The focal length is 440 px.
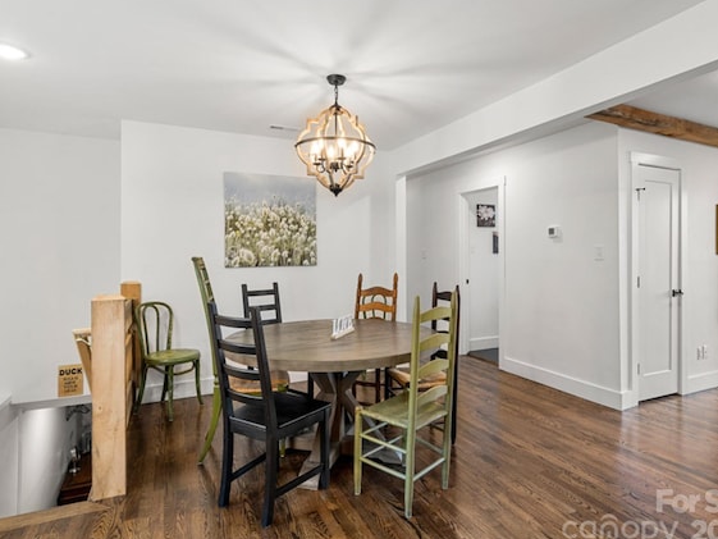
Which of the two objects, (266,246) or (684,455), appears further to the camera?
(266,246)

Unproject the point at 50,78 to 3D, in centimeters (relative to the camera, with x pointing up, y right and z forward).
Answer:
(128, -205, 299)

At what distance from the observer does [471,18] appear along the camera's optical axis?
2127 mm

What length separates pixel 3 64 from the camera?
2793 millimetres

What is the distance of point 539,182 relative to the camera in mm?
4285

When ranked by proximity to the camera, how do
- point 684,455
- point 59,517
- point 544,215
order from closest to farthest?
point 59,517
point 684,455
point 544,215

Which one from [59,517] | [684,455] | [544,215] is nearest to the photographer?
[59,517]

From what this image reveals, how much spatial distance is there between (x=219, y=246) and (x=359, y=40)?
2.51 meters

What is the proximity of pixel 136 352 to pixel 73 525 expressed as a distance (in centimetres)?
177

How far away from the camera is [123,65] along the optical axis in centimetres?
277

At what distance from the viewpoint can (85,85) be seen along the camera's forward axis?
310 cm

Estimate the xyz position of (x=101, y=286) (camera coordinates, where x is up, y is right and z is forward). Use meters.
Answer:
(-0.16, -2.60, 4.59)

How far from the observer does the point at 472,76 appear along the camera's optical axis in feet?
9.19

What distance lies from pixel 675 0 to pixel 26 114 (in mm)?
4641

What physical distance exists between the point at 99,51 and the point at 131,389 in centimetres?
242

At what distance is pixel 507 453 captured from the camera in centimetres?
280

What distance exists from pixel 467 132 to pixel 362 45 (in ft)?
4.80

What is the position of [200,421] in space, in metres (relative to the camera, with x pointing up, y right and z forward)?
(-1.18, -1.23, 3.51)

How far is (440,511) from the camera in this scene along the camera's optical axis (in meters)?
2.20

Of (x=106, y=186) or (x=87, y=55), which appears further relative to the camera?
(x=106, y=186)

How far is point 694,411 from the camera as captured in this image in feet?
11.6

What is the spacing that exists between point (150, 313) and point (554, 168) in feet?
13.0
